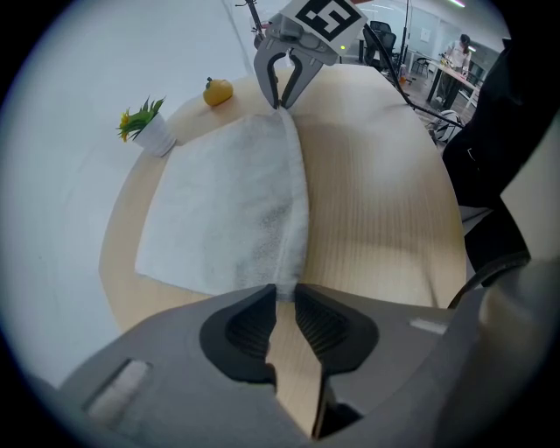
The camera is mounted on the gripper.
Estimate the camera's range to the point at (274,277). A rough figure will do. About 0.13 m.
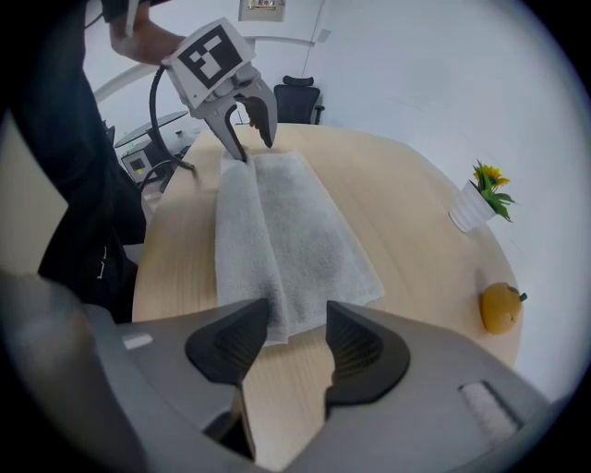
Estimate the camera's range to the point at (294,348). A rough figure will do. About 0.10 m.
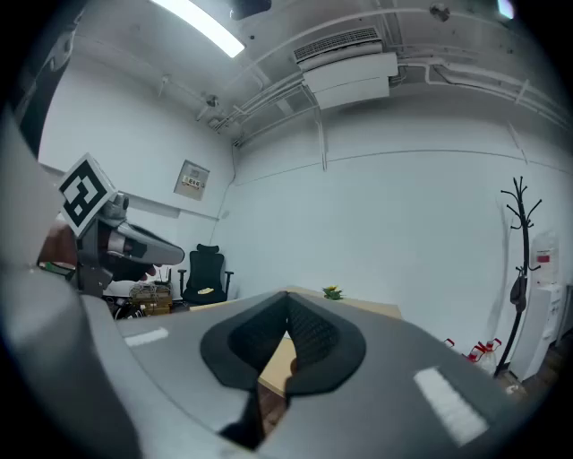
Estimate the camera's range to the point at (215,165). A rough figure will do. About 2.18 m.
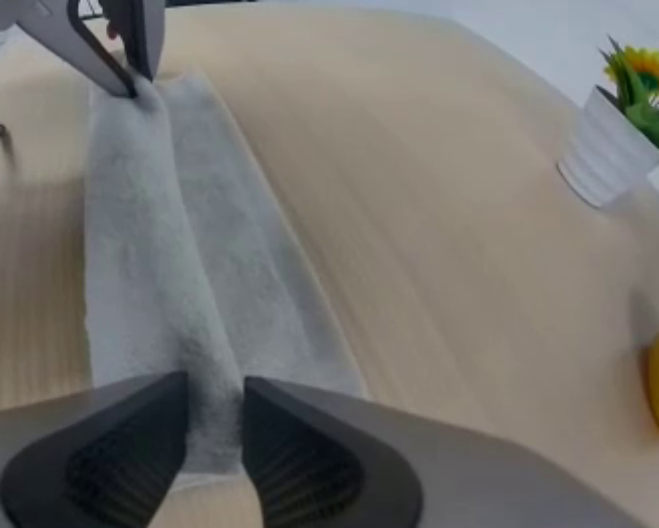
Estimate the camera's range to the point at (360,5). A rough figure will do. About 0.89 m.
